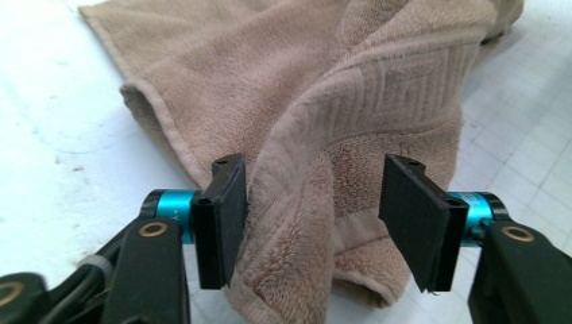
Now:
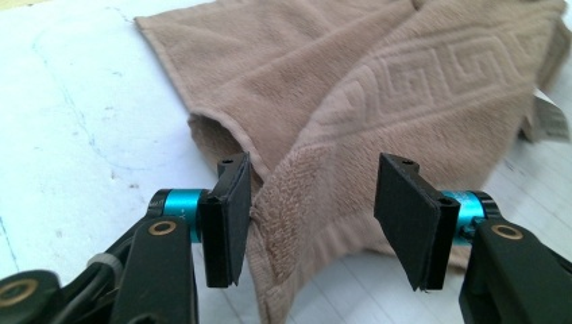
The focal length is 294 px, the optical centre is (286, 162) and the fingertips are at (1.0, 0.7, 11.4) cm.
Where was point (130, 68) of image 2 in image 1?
[75, 56]
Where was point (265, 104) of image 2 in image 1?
[194, 78]
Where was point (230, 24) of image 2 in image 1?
[176, 6]
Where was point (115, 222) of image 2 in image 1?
[59, 204]
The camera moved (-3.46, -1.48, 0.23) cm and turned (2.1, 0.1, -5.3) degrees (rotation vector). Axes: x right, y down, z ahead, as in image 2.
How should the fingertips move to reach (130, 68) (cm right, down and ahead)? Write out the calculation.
In image 1: (75, 56)
Lens distortion: small
Without the rotation = (75, 56) rotated by (-2.1, -0.1, 5.3) degrees = (87, 49)
Parallax in x = 87 - 130 = -43 px
Pixels from centre = 87 - 286 = -199 px
Depth = (focal length · move right - pixels from centre · move ahead) / parallax = (294 · (-3.46) - (-199) · 0.23) / (-43) = (-1017.24 - (-45.77)) / (-43) = -971.47 / (-43) = 22.6 cm
Right of the camera ≈ -12.1 cm
Down from the camera ≈ -7.3 cm
From the fingertips = (right, down, depth) - fingertips = (-12.1, -7.3, 22.6) - (1.0, 0.7, 11.4) = (-13.1, -8.0, 11.2) cm
Between the fingers? no
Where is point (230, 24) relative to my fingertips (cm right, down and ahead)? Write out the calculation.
In image 1: (176, 6)
Lens distortion: small
Without the rotation = (176, 6) rotated by (-2.1, -0.1, 5.3) degrees = (192, 10)
Parallax in x = 192 - 230 = -38 px
Pixels from centre = 192 - 286 = -94 px
Depth = (focal length · move right - pixels from centre · move ahead) / parallax = (294 · (-3.46) - (-94) · 0.23) / (-38) = (-1017.24 - (-21.62)) / (-38) = -995.62 / (-38) = 26.2 cm
Right of the camera = (x - centre x) · depth / focal length = (230 - 286) · 26.2 / 294 = -5.0 cm
Down from the camera = (y - centre y) · depth / focal length = (24 - 162) · 26.2 / 294 = -12.3 cm
From the fingertips = (right, down, depth) - fingertips = (-5.0, -12.3, 26.2) - (1.0, 0.7, 11.4) = (-6.0, -13.0, 14.8) cm
Between the fingers? no
